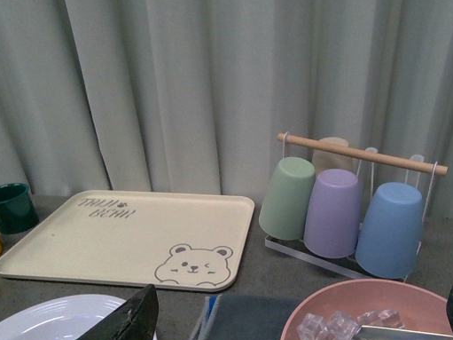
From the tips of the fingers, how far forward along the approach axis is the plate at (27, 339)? Looks like 0.204 metres.
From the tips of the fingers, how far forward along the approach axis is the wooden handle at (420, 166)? Looks like 0.357 metres.
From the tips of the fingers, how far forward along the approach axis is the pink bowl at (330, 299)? Looks like 0.202 metres.
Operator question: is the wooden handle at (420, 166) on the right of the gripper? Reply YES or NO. YES.
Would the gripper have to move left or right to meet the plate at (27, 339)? Going by the photo, left.
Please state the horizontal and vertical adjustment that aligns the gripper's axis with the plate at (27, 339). The alignment correction needed for the plate at (27, 339) in the gripper's frame is 0.289 metres to the left and 0.262 metres down.
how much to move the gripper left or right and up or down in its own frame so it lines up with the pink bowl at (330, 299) The sideways and vertical offset from the gripper's axis to the pink bowl at (330, 299) is 0.059 metres to the right and 0.194 metres down.
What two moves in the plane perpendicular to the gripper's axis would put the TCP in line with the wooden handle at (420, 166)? It's 0.193 metres to the right and 0.107 metres down in the gripper's frame.
